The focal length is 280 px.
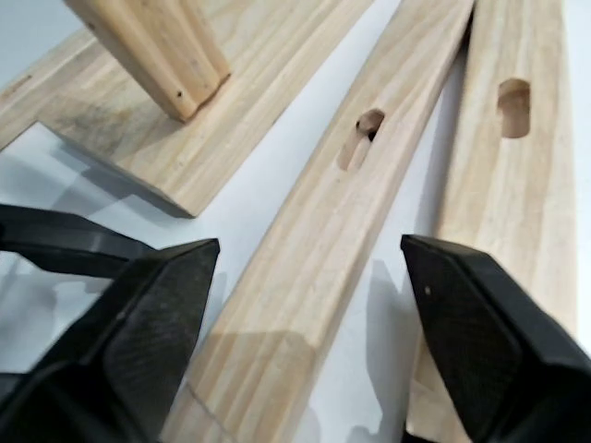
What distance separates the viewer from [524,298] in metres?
0.056

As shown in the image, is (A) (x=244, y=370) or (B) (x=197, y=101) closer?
(A) (x=244, y=370)

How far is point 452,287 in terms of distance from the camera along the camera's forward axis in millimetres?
66

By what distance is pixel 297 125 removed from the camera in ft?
0.537

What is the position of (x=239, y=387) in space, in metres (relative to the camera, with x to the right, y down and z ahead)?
(-0.017, 0.045, 0.084)

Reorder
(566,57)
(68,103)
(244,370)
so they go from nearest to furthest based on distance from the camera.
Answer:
(244,370) < (566,57) < (68,103)

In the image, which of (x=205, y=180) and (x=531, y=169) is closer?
(x=531, y=169)

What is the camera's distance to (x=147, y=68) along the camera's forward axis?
0.389 ft

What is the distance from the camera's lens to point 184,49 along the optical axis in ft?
0.418

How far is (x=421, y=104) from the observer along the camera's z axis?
121 millimetres

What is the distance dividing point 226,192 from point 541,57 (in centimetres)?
16.1

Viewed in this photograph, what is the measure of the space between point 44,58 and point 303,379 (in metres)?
0.305

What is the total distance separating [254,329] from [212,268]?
2.4 cm

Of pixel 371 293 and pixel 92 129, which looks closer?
pixel 371 293

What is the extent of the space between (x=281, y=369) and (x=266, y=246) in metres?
0.042

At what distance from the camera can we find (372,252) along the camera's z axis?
12.0 cm

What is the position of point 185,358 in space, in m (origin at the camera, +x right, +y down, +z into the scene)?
(-0.030, 0.033, 0.076)

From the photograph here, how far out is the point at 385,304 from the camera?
0.360ft

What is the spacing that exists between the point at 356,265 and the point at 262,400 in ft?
0.175

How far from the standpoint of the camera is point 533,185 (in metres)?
0.101

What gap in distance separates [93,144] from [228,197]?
0.083 m

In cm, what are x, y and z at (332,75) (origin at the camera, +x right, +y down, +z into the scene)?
(2.2, -10.2, 17.7)

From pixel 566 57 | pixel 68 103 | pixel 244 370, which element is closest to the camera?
pixel 244 370
